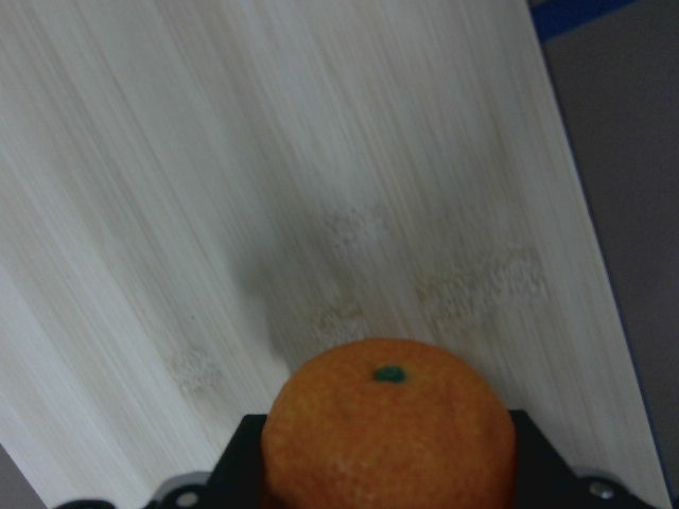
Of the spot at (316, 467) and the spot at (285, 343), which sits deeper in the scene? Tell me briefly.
Probably the spot at (285, 343).

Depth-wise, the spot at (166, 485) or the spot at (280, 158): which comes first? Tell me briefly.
The spot at (280, 158) is closer.

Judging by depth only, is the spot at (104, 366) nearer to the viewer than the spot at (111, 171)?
no

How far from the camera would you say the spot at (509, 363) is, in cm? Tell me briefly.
15.9 centimetres from the camera.

